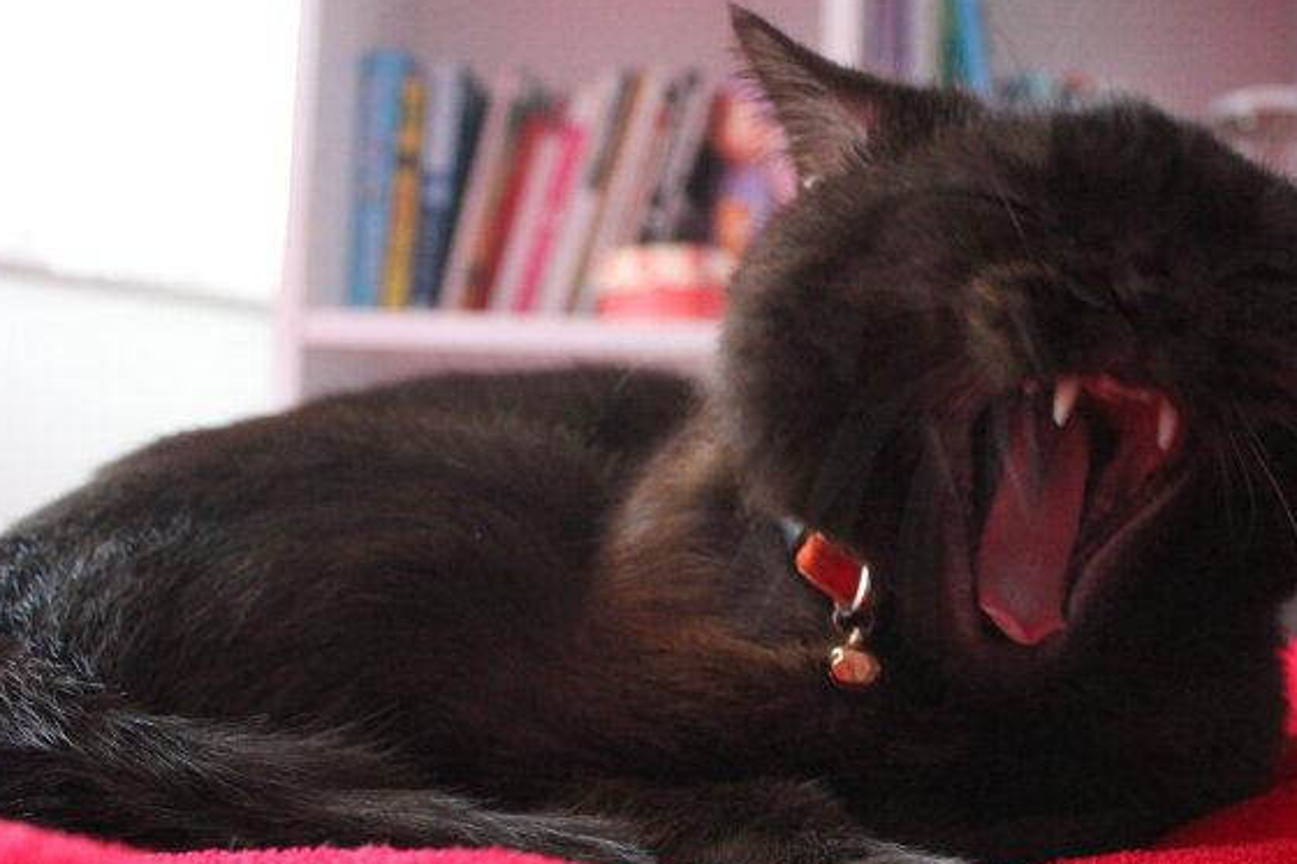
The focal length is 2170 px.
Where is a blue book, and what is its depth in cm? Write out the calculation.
Location: (376, 167)
Opposite edges: (362, 304), (385, 49)
Apparent size = sqrt((385 - 362)^2 + (304 - 49)^2) = 256 px
True size ≈ 23.0 cm
Depth = focal length * true size / apparent size = 2170 * 23.0 / 256 = 195.0 cm
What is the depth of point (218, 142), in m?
2.084
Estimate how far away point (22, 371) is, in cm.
201.2
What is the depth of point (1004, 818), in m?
1.043
